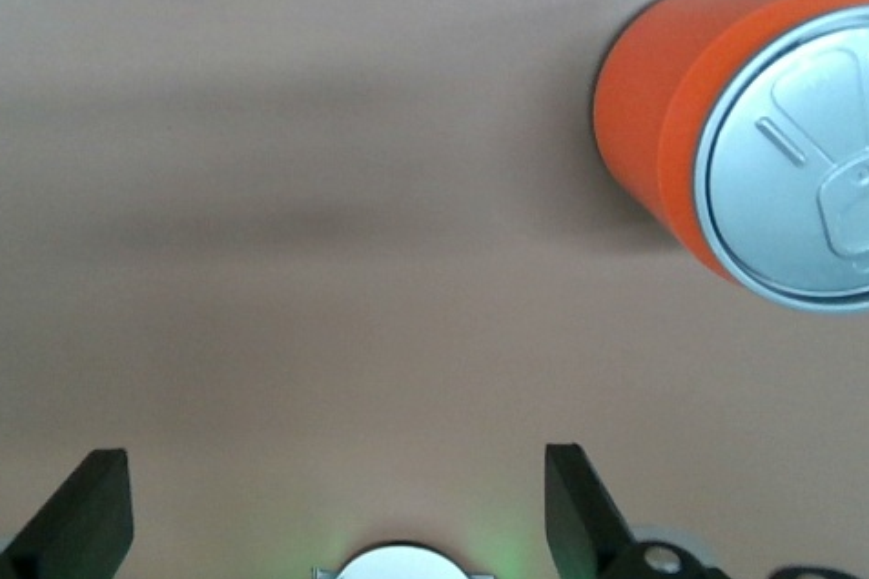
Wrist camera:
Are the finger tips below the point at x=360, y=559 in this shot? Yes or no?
no
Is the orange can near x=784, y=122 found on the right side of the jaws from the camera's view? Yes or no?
yes
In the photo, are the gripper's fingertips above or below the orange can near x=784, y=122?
below
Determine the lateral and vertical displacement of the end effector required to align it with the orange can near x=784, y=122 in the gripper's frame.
right by 0.216 m, up by 0.076 m
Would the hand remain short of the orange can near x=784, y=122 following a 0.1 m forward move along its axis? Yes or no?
yes
